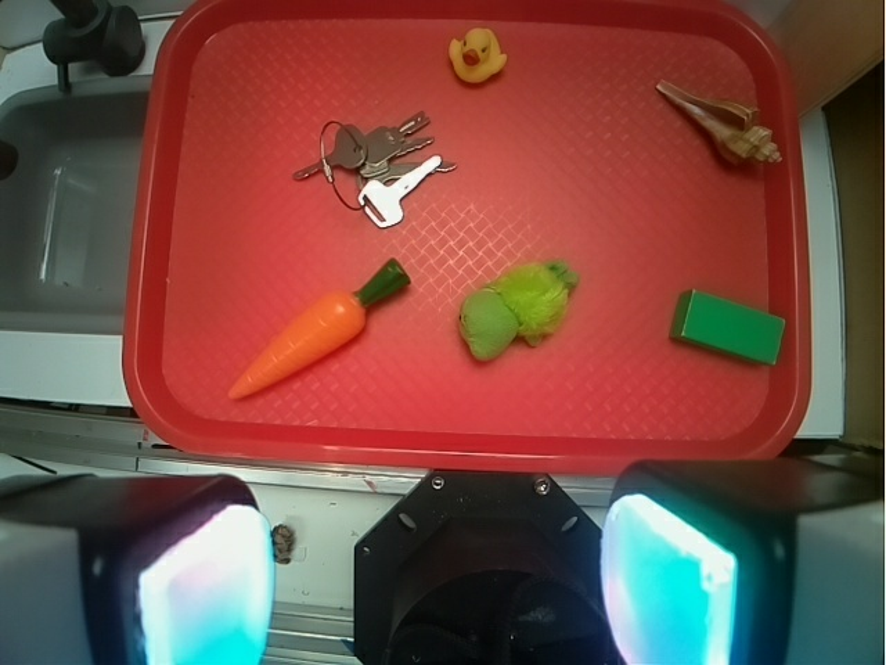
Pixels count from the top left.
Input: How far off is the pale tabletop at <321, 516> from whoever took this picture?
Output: The pale tabletop at <321, 516> sits 27.0 cm from the camera.
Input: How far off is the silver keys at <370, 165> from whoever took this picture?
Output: The silver keys at <370, 165> sits 27.9 cm from the camera.
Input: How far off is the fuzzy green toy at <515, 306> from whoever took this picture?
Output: The fuzzy green toy at <515, 306> sits 25.5 cm from the camera.
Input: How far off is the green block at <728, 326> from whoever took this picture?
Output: The green block at <728, 326> sits 25.6 cm from the camera.
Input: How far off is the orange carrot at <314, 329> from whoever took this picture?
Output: The orange carrot at <314, 329> sits 25.6 cm from the camera.
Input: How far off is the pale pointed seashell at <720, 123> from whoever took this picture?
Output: The pale pointed seashell at <720, 123> sits 26.8 cm from the camera.
